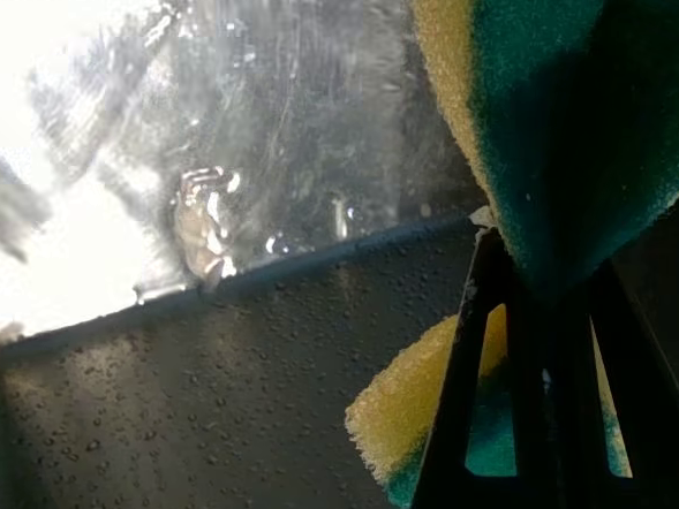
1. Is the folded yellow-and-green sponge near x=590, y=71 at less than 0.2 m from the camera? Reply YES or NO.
YES
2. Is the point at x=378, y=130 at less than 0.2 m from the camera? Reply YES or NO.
NO
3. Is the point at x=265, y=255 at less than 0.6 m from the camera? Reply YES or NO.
YES
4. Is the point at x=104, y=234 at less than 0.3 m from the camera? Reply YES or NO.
NO
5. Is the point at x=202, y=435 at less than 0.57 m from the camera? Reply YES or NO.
YES
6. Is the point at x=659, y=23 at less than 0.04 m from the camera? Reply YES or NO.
NO
